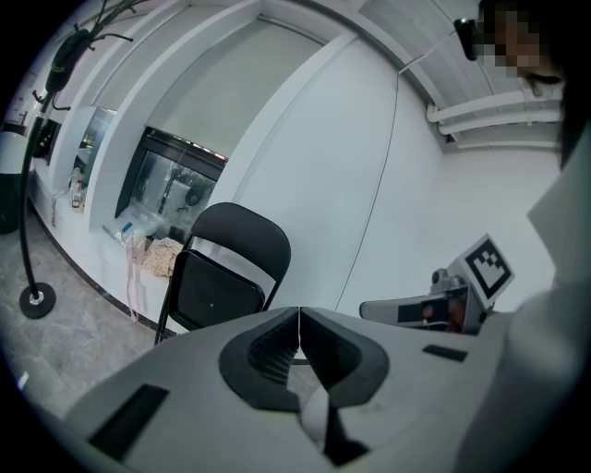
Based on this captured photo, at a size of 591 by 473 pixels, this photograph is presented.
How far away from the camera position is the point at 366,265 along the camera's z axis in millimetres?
826

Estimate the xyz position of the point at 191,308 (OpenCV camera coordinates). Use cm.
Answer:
(-50.5, 34.1, 52.6)

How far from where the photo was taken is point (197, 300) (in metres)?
0.518

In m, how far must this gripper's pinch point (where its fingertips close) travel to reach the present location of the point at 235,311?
0.555

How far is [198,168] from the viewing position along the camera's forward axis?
0.721m

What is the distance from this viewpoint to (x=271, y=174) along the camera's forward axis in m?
0.613

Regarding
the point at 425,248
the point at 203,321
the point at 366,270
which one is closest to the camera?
the point at 203,321

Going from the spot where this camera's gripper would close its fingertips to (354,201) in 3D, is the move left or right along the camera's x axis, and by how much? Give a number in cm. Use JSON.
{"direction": "right", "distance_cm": 30.6}

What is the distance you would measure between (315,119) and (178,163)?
0.900 m

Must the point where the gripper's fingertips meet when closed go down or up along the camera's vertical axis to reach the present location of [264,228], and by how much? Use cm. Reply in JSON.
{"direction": "up", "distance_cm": 8.6}

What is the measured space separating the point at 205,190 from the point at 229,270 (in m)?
0.649

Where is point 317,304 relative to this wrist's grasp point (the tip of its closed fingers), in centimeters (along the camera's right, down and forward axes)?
(11.4, 36.7, 69.9)

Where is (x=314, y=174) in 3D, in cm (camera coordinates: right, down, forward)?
(8.4, -31.1, 65.4)

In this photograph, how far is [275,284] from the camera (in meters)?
0.542

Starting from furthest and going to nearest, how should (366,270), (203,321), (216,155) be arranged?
(366,270) > (216,155) > (203,321)

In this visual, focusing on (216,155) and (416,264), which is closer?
(216,155)

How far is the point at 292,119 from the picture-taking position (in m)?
0.568

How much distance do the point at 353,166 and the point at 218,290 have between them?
2.927 ft

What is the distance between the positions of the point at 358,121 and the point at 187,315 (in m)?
1.408

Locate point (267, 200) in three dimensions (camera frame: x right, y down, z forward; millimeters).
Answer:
(-142, -169, 636)

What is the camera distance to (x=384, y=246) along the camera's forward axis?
2.727 ft

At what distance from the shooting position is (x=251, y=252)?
55.1cm

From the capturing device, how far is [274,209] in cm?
65.0

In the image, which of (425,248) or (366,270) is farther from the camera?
(425,248)

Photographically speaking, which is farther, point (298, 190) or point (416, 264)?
point (416, 264)

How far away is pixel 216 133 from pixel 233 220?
560 millimetres

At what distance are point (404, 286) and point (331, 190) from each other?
3.285 ft
